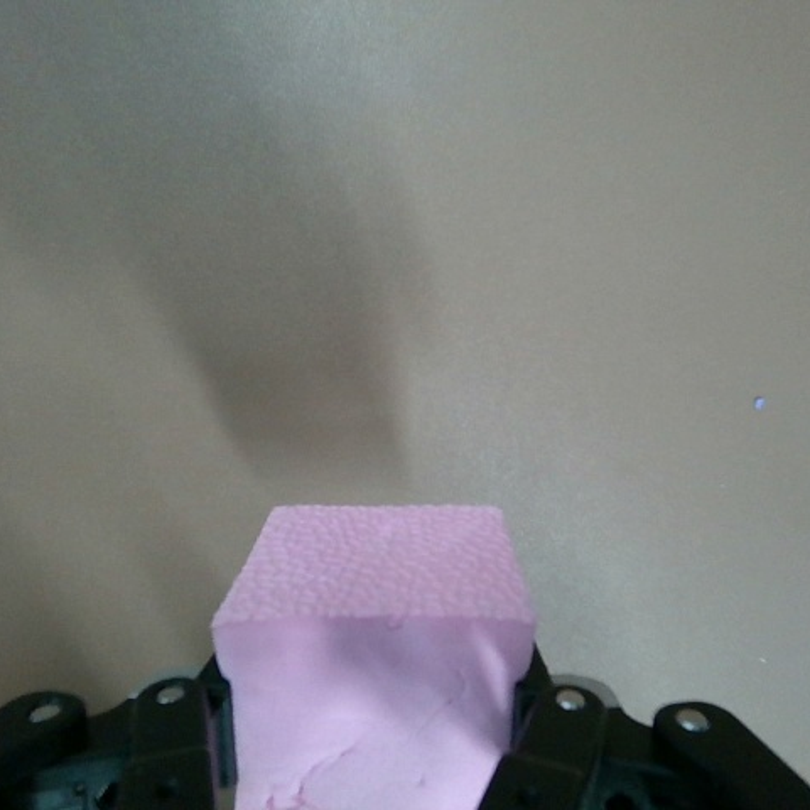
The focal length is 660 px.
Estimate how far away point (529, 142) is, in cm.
25.0
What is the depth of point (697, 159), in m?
0.255
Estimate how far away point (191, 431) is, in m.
0.267
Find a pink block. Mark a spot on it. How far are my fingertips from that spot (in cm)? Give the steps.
Where the fingertips would meet: pixel (386, 659), depth ≈ 16.4 cm
Pink block: pixel (375, 625), depth ≈ 11.9 cm
Forward = object depth - fingertip depth = 11.9 - 16.4 = -4.5 cm
Right of the fingertips ≈ 0.1 cm
Down from the fingertips ≈ -2.4 cm
Distance = √(forward² + right² + down²) = √((-4.5)² + 0.1² + (-2.4)²) = 5.1 cm
